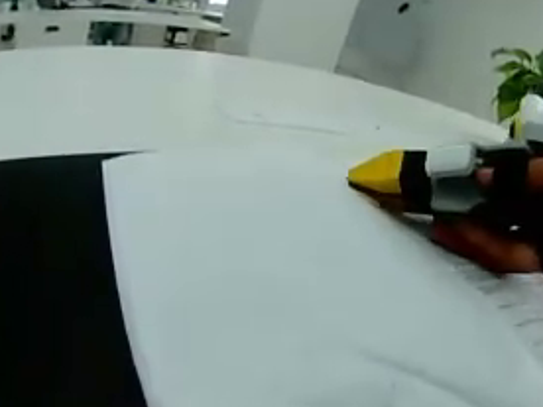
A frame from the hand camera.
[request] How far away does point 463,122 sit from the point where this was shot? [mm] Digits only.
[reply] 1084
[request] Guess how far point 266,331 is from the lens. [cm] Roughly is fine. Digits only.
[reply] 17
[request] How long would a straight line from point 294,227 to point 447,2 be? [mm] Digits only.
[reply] 3278
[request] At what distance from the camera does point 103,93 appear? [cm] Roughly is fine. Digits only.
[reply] 48
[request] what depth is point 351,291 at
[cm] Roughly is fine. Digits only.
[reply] 20
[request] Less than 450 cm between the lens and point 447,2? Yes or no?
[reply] yes
